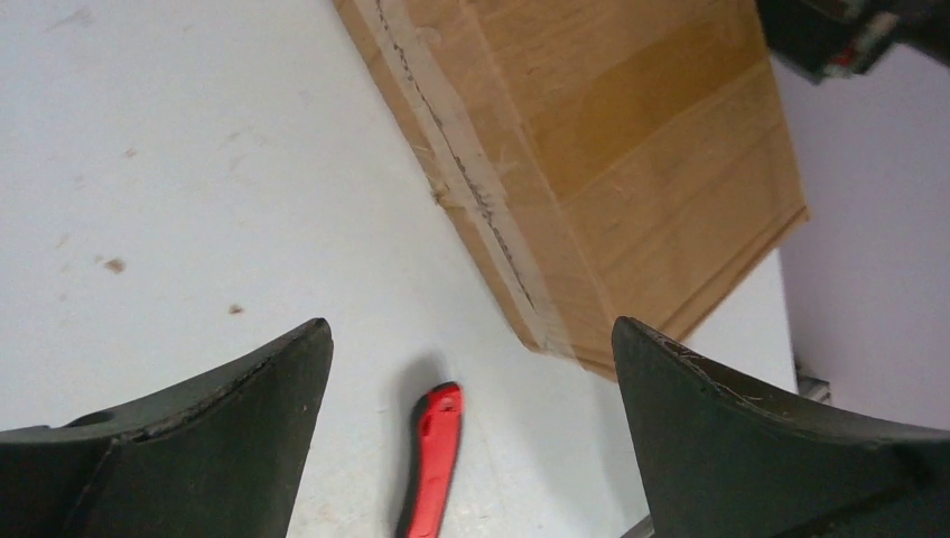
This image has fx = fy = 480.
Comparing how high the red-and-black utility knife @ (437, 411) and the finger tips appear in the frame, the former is lower.
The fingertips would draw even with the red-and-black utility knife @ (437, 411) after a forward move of 2.4 inches.
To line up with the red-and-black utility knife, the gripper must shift left.
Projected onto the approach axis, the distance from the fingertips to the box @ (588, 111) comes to 5.7 inches.
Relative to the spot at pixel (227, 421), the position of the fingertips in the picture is higher.
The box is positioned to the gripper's right.
